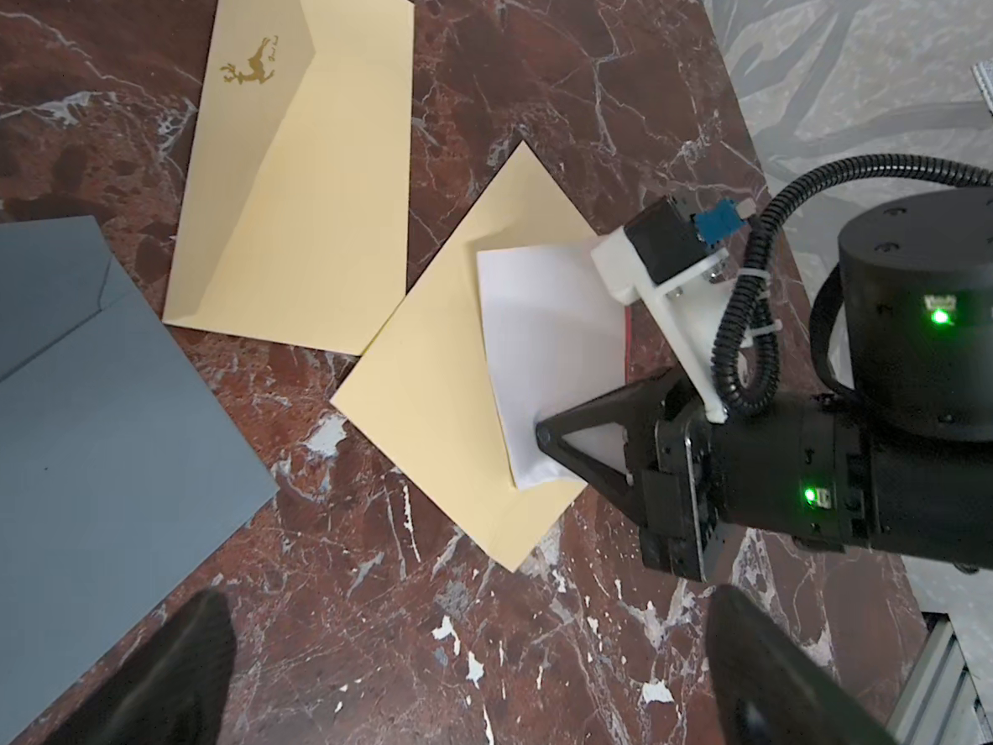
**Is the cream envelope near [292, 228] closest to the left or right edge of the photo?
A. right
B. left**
B

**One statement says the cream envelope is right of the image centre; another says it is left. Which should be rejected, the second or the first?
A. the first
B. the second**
A

